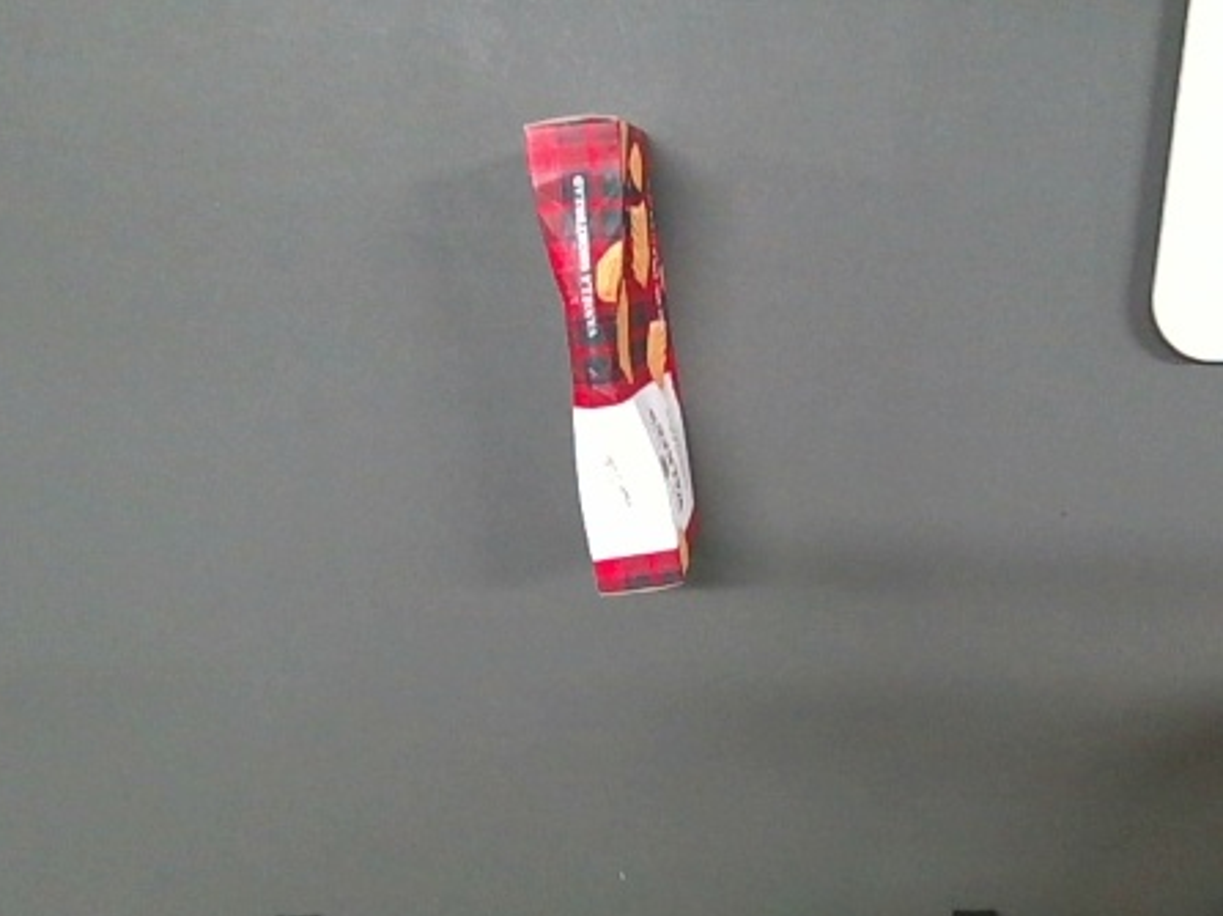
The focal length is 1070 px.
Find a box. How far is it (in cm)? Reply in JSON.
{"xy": [582, 160], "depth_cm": 45.1}
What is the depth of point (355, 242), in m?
0.556
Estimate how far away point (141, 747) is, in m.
0.649
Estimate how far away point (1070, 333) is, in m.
0.565
